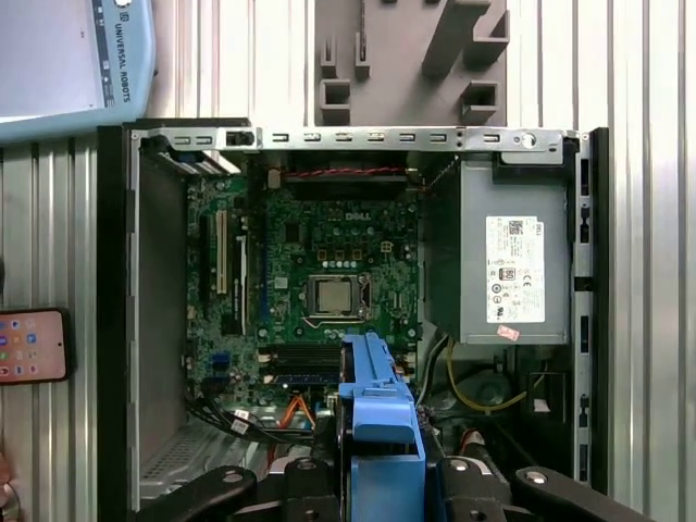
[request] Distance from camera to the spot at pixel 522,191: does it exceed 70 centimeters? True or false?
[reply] false
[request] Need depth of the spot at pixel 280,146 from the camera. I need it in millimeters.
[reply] Approximately 297 millimeters.
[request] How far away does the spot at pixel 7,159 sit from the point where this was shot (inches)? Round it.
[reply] About 18 inches.
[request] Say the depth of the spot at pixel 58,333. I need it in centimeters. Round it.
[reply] Looks like 45 centimeters.
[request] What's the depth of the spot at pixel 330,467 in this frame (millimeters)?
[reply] 110 millimeters.
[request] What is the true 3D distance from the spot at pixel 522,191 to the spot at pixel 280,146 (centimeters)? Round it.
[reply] Straight line: 18 centimeters.
